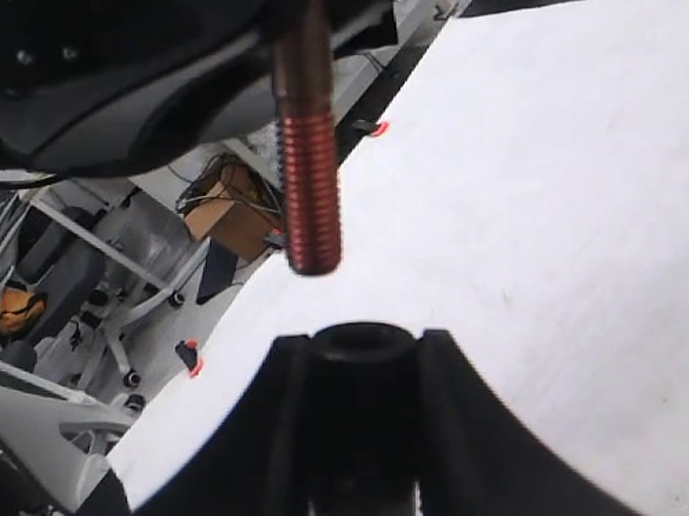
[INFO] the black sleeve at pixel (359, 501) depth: 110 mm
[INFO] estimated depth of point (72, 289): 2307 mm
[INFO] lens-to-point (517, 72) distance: 576 mm
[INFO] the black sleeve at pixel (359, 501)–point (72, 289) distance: 2378 mm
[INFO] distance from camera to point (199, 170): 2323 mm
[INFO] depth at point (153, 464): 609 mm
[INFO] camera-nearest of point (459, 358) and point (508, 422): Point (508, 422)
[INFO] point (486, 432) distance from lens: 90 mm
